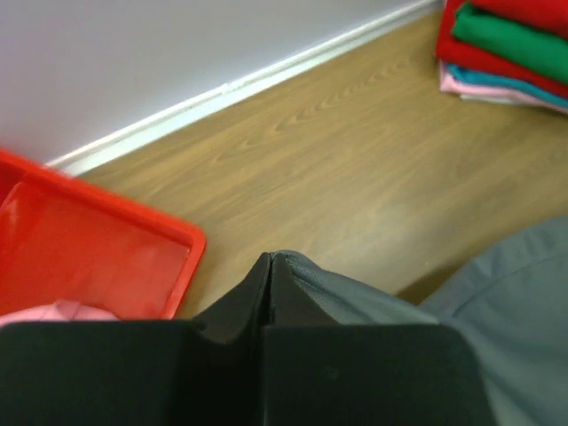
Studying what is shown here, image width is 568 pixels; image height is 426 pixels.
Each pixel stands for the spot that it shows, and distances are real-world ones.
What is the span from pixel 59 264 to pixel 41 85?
20.5 centimetres

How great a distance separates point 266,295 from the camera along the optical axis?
3.96 inches

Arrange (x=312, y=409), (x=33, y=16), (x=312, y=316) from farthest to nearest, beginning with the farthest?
(x=33, y=16) → (x=312, y=316) → (x=312, y=409)

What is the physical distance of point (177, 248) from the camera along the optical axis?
43.0cm

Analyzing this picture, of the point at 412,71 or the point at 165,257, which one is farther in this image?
the point at 412,71

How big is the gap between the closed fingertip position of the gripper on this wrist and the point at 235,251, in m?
0.297

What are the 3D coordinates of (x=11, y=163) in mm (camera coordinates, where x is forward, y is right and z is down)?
(373, -299, -58)

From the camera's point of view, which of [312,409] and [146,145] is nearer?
[312,409]

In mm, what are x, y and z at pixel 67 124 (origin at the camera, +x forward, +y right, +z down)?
(421, -268, -113)

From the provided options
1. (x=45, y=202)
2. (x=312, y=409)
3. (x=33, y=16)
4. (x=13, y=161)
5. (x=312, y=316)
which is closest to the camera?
(x=312, y=409)

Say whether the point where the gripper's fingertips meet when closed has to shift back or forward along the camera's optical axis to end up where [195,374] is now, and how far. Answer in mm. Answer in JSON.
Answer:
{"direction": "back", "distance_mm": 110}

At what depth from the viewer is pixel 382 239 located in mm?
455

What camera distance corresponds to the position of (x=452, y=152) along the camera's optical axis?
495mm

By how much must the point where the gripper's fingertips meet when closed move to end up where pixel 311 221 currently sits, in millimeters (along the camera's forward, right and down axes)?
(306, 39, -13)

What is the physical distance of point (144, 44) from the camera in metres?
0.378

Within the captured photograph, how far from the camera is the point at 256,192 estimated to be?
18.18 inches

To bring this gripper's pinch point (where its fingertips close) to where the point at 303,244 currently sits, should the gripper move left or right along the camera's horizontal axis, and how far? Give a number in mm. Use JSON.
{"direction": "right", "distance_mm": 28}

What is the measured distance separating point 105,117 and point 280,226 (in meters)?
0.264

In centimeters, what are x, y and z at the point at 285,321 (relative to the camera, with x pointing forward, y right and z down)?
(7.7, 0.0, 2.3)

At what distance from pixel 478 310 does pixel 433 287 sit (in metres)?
0.062

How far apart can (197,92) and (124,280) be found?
10.67 inches

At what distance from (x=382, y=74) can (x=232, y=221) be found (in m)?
0.317

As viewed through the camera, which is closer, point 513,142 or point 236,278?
point 236,278

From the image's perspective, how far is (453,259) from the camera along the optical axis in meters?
0.453

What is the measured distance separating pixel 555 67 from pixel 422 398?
0.559m

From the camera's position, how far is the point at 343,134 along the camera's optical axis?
0.492 metres

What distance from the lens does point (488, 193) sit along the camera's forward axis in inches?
18.94
